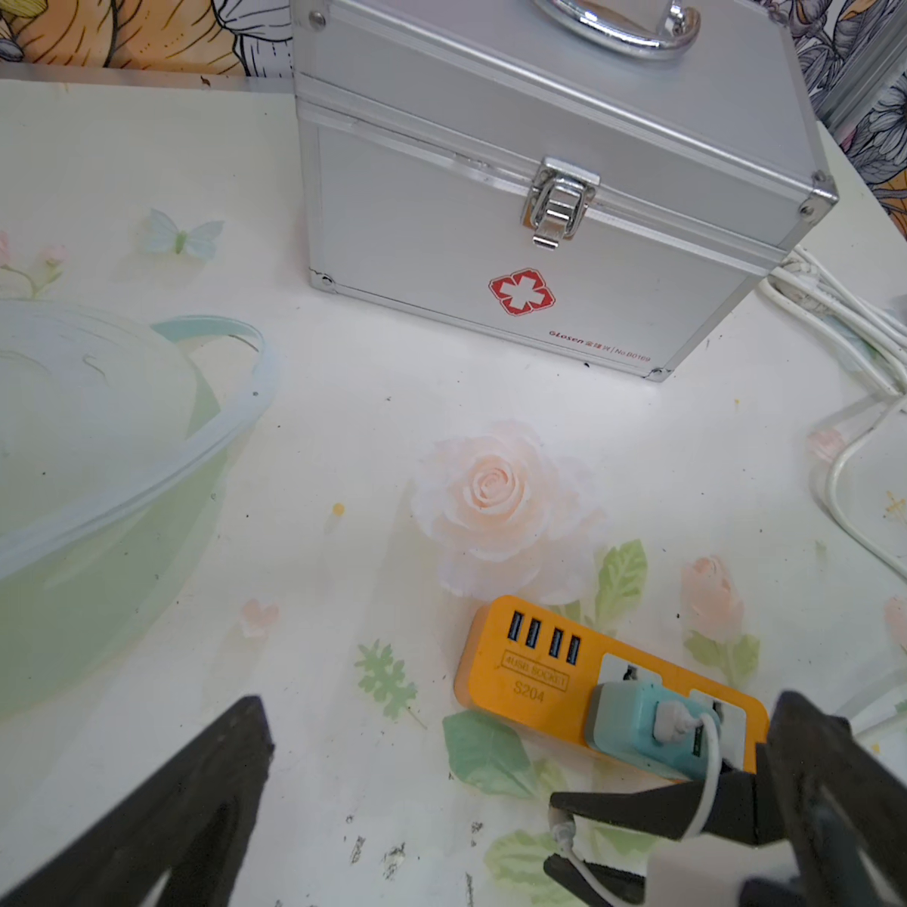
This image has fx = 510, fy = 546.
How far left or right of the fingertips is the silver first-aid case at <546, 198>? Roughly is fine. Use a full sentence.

To line the gripper up with the silver first-aid case at <546, 198>, it needs to move 1 cm to the right.

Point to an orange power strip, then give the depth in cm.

<527, 667>, 24 cm

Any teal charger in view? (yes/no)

yes

